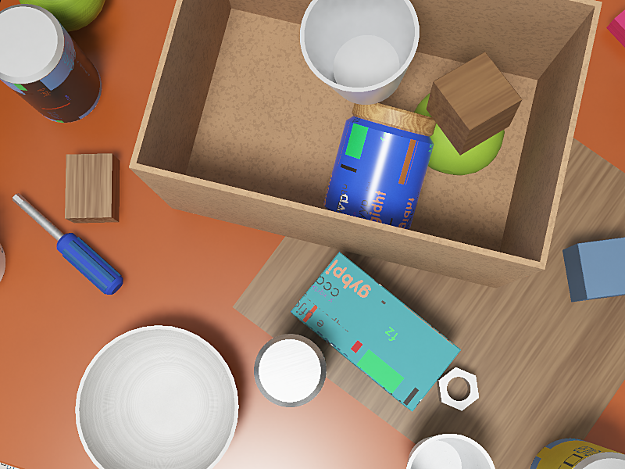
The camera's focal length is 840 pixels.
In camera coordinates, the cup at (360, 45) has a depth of 65.7 centimeters.
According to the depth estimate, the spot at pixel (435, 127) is 69.5 centimeters from the camera.
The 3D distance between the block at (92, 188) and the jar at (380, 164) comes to 26.2 centimeters.
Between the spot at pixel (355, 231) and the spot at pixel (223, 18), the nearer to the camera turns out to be the spot at pixel (355, 231).
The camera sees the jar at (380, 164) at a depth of 65.2 centimeters.
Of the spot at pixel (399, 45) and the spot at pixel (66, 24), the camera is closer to the spot at pixel (399, 45).
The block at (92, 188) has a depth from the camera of 74.2 centimeters.
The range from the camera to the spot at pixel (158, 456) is 72.5 centimeters.
